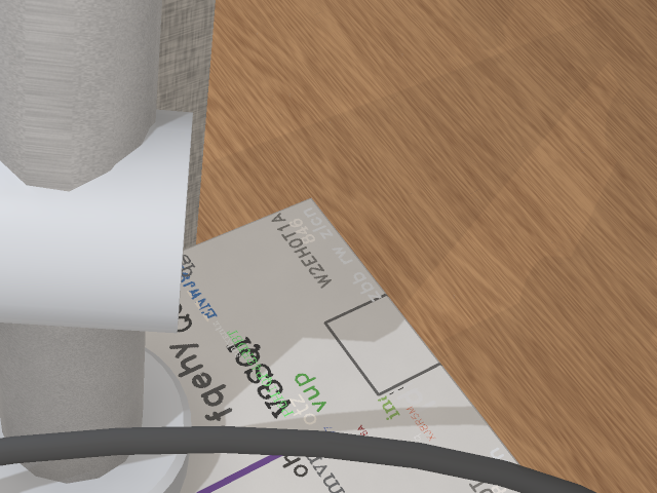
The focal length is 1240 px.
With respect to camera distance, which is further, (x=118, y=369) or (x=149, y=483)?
(x=149, y=483)

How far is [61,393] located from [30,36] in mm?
168

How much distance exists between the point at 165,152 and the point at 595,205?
1632 millimetres

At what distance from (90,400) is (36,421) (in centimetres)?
3.0

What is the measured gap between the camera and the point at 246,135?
1994 mm

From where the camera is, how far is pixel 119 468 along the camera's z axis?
58.3 cm

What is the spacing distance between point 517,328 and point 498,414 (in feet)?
0.513

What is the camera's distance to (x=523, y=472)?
0.407 metres

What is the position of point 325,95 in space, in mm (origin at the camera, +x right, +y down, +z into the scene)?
(-4, -254, 2075)

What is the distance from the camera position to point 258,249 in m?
0.720

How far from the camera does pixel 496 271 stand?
1.888 m

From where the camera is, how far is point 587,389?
177.4cm

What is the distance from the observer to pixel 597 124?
6.954ft

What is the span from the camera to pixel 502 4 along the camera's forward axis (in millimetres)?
2284

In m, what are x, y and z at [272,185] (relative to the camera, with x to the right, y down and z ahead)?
(-0.087, -0.095, 1.935)

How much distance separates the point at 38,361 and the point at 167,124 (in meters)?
0.115

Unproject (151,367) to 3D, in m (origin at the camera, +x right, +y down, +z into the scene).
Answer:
(-0.088, 0.060, 0.620)

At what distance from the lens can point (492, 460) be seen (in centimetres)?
40.6

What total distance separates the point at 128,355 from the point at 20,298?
0.083m
